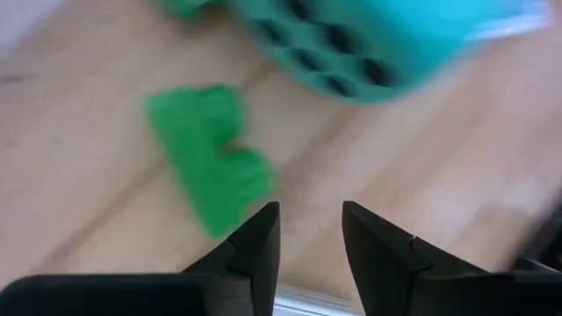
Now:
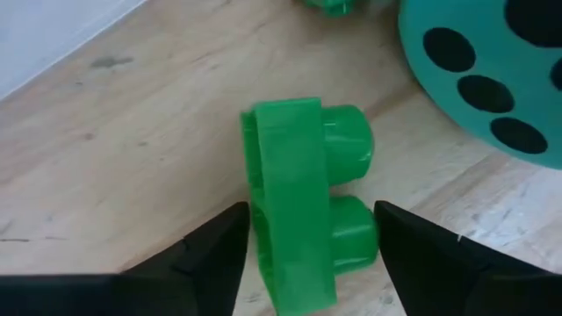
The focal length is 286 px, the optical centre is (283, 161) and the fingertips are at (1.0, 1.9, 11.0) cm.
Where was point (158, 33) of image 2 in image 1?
[53, 50]
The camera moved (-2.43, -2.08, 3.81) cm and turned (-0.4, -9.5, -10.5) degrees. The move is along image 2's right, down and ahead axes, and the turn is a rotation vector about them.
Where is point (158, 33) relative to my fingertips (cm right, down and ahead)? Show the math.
Match in image 1: (53, 50)
Lens distortion: small, but there's too little parallax to triangulate reliably
Estimated depth ≈ 10.1 cm
Right of the camera = (x - centre x) · depth / focal length = (158 - 283) · 10.1 / 286 = -4.4 cm
Down from the camera = (y - centre y) · depth / focal length = (33 - 161) · 10.1 / 286 = -4.5 cm
Offset = (right, down, depth) - fingertips = (-4.4, -4.5, 10.1) - (1.0, 1.9, 11.0) = (-5.4, -6.4, -0.9) cm
Between the fingers? no
